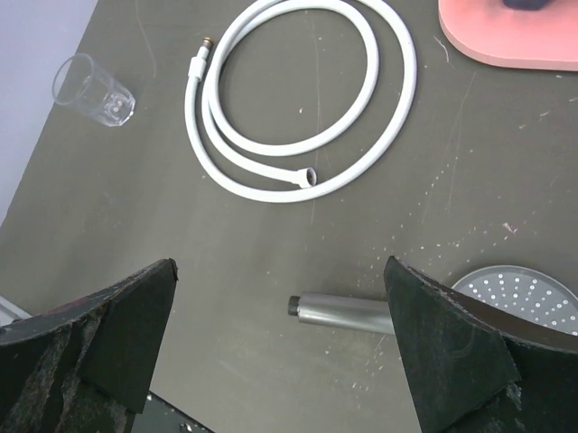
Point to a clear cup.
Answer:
[95,87]

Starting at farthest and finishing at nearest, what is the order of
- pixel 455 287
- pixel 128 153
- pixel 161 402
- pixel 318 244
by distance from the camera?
1. pixel 128 153
2. pixel 161 402
3. pixel 318 244
4. pixel 455 287

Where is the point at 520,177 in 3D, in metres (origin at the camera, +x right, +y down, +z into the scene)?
(0.228, -0.041, 0.344)

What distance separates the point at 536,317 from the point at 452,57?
286 mm

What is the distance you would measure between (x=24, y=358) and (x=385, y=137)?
0.38 meters

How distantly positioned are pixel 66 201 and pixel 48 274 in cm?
12.3

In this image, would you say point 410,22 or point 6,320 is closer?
point 410,22

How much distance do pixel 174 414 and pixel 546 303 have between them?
41.0 centimetres

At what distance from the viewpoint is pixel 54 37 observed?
67.7cm

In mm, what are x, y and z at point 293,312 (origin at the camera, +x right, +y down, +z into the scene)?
(5, 91, 347)

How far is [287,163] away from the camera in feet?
1.46

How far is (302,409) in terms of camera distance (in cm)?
37.0

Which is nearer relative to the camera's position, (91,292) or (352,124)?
(352,124)

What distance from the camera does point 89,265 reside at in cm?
53.4

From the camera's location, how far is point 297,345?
38.8 cm

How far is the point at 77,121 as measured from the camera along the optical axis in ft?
2.06

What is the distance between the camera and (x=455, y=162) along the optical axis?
0.37m

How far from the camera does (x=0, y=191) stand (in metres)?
0.67
